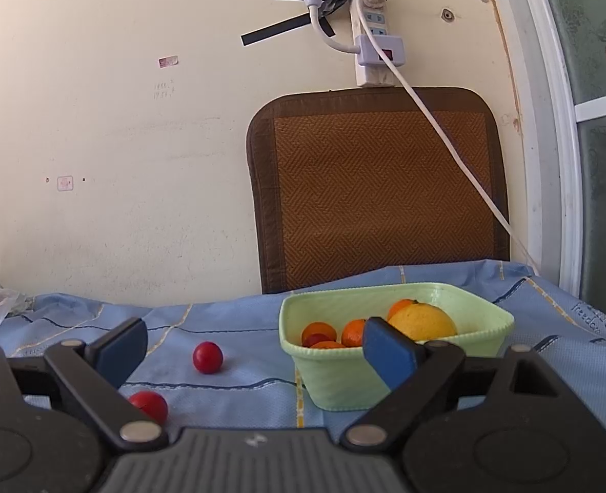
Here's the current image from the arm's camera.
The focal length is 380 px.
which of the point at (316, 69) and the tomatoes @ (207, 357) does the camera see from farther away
Farther: the point at (316, 69)
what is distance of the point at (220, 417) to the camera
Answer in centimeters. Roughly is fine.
That's 24 centimeters.
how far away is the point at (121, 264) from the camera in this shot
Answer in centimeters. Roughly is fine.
The point at (121, 264) sits about 56 centimeters away.
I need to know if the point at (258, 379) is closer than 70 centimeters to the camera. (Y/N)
Y
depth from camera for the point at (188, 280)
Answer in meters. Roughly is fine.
I'd estimate 0.56 meters.
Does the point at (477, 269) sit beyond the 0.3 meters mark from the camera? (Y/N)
Y
